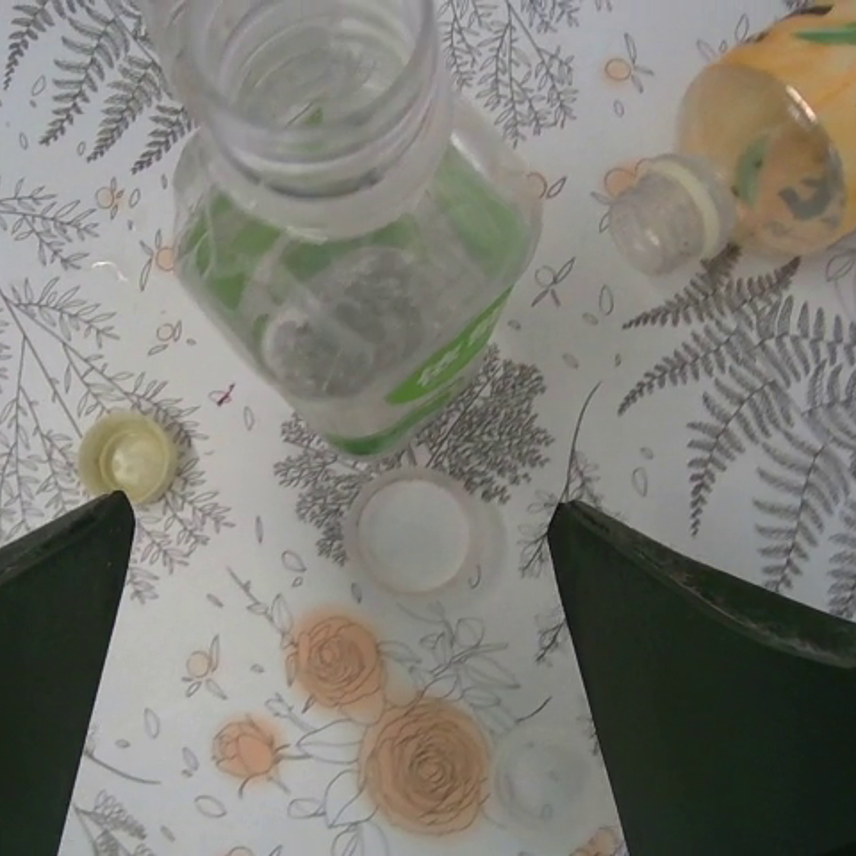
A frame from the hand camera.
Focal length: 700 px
If this photo were mirrored horizontally, would the white cap near (412,532) appear to the left or right of the pale yellowish cap near (127,453)?
=> Left
Reading the scene right to left like a line of text, which comes first, the white cap near (412,532) or the pale yellowish cap near (127,453)?
=> The white cap
